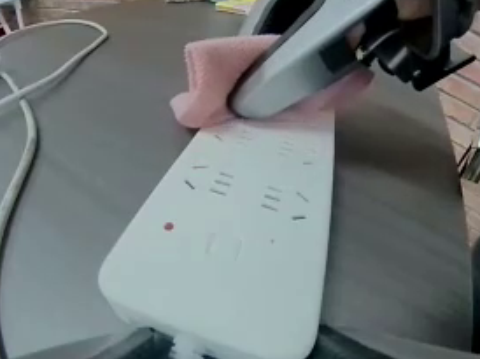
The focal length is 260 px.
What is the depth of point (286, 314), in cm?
9.0
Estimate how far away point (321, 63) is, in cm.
12.5
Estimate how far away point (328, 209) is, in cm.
12.7
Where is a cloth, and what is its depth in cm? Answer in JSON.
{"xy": [200, 98], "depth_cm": 14.4}
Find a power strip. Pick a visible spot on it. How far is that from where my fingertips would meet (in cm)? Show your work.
Where the fingertips would meet: at (252, 322), depth ≈ 11.0 cm
Power strip: at (230, 228), depth ≈ 11.3 cm
Forward = object depth - fingertip depth = 11.3 - 11.0 = 0.3 cm
Right of the fingertips ≈ -1.0 cm
Down from the fingertips ≈ -4.2 cm
Distance = sqrt(forward^2 + right^2 + down^2) = sqrt(0.3^2 + (-1.0)^2 + (-4.2)^2) = 4.3 cm
